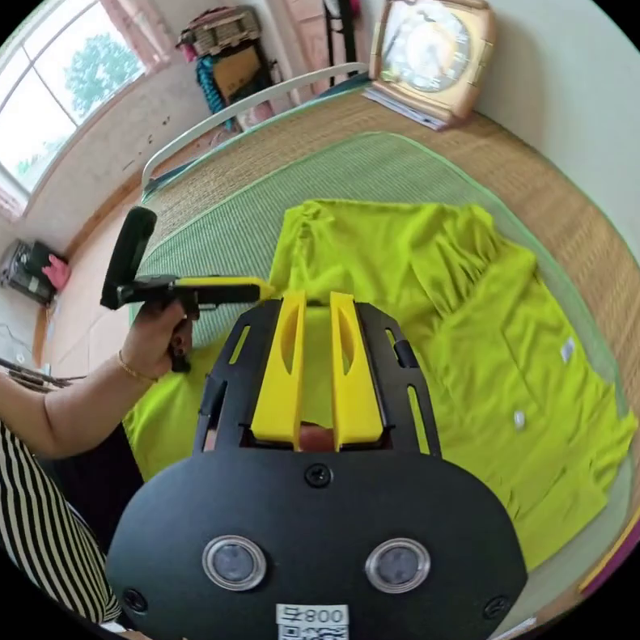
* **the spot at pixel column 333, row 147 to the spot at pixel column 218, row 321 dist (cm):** 40.7
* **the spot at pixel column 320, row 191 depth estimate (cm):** 35.0
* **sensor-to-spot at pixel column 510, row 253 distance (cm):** 23.3
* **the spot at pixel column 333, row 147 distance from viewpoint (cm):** 38.5
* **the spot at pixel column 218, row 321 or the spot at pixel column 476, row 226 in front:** spot at pixel column 476, row 226
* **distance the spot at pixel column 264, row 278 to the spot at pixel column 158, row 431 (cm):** 27.5
